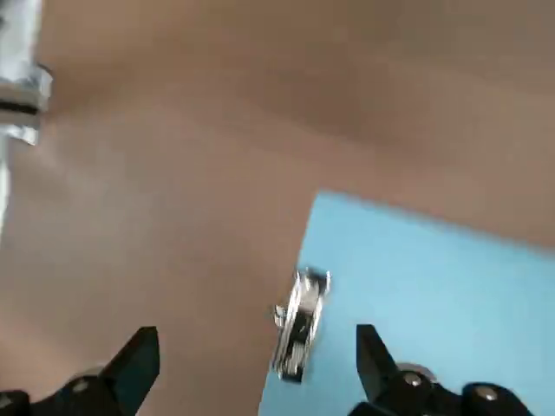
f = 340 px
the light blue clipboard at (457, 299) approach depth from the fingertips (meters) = 0.09
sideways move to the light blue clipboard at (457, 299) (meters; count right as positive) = 0.14
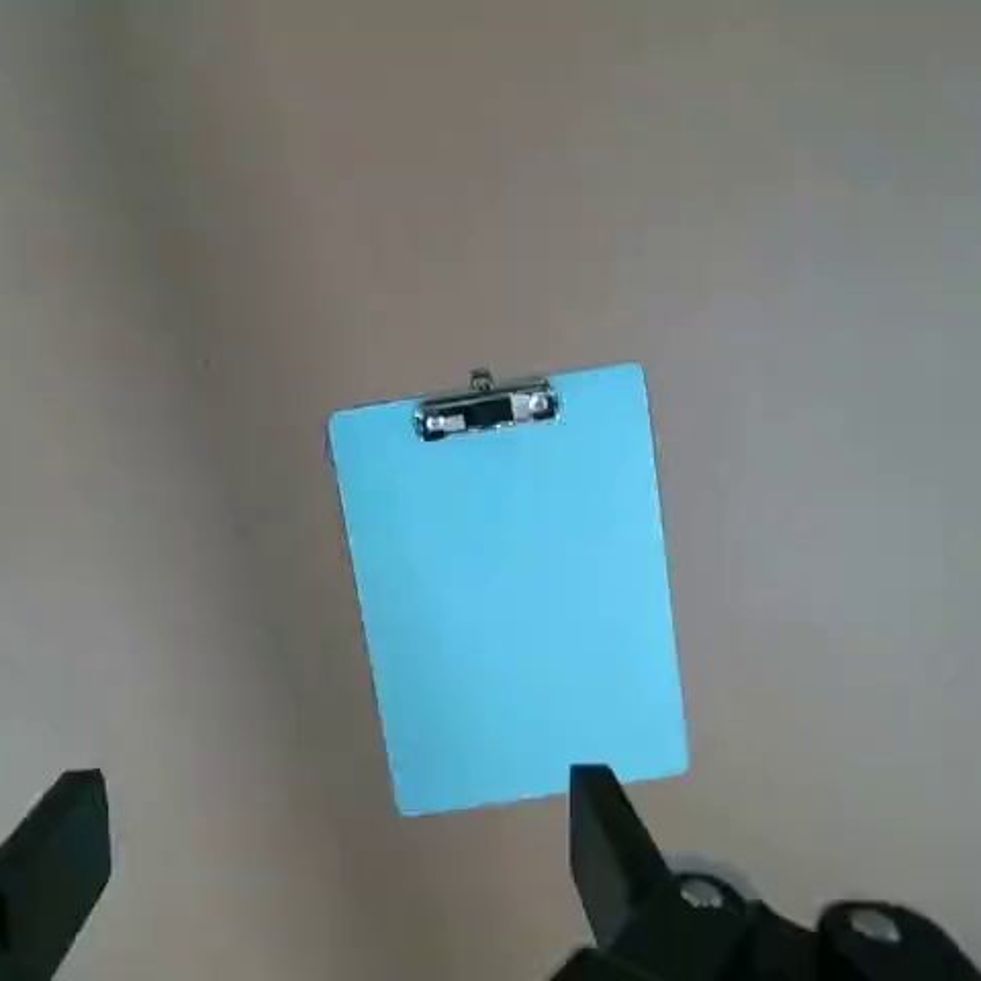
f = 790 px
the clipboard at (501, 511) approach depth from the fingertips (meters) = 0.41
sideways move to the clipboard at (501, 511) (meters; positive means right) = 0.09
